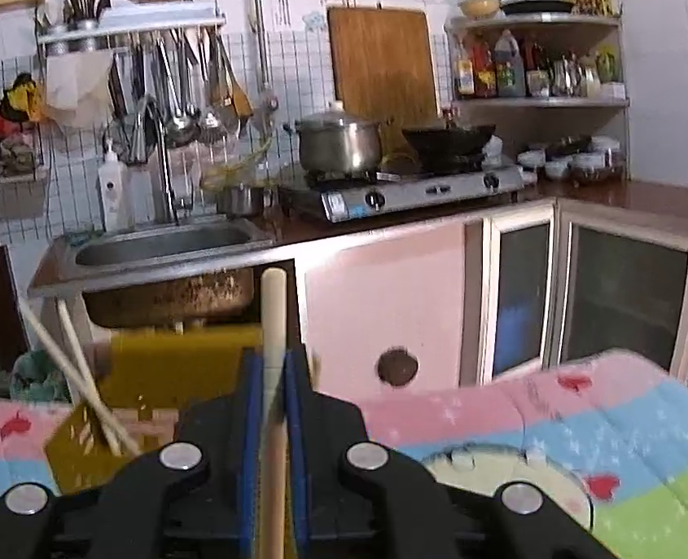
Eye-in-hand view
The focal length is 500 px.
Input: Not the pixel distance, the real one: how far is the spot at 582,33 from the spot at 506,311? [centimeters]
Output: 116.6 cm
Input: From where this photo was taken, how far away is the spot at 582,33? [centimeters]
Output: 168.7 cm
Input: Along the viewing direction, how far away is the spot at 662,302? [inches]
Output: 48.5 in
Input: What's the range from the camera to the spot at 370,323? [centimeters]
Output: 138.7 cm
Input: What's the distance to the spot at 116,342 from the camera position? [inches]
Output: 11.8 in
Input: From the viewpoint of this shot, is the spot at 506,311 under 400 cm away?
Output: yes
